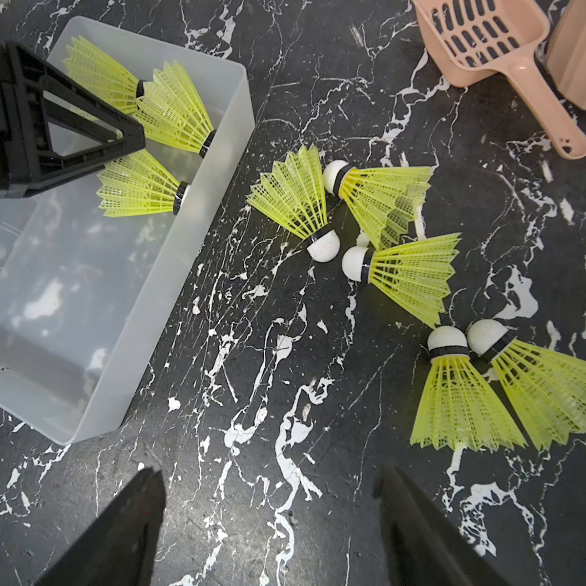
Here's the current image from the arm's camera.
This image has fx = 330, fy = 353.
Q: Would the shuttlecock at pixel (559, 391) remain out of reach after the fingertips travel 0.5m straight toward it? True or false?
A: false
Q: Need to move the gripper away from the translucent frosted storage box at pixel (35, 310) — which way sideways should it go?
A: right
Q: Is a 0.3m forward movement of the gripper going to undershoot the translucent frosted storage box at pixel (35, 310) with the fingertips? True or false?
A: false
